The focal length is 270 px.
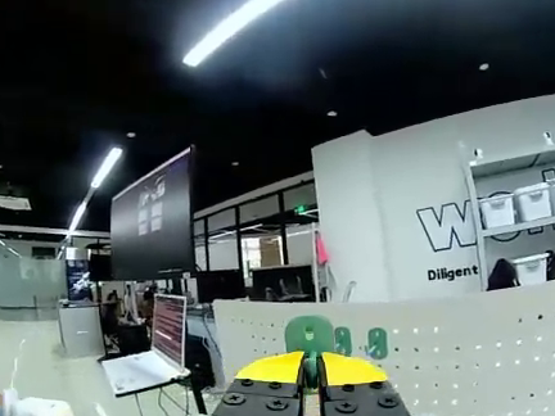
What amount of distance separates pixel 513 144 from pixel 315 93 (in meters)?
2.097

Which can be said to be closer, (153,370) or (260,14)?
(153,370)

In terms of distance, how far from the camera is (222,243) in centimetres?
526.2

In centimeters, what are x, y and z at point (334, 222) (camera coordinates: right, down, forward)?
(63.3, 16.3, 297.0)

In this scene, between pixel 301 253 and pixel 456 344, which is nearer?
pixel 456 344

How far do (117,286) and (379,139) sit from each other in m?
5.231

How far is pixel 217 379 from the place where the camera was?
7.372 ft

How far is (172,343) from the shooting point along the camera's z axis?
77.9 cm

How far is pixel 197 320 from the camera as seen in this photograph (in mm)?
2581

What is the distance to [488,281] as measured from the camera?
1.590m

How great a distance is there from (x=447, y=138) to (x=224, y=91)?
232.3 cm

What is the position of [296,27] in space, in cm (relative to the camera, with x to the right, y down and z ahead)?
(9.6, -132.8, 167.4)

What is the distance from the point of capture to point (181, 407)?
5.669 feet

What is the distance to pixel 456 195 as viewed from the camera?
230.1 centimetres

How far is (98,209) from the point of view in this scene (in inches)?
196.46

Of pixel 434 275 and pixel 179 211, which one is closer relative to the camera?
pixel 179 211

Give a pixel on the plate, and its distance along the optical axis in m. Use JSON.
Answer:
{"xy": [499, 353], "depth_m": 0.192}

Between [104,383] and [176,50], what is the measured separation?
323.5 centimetres
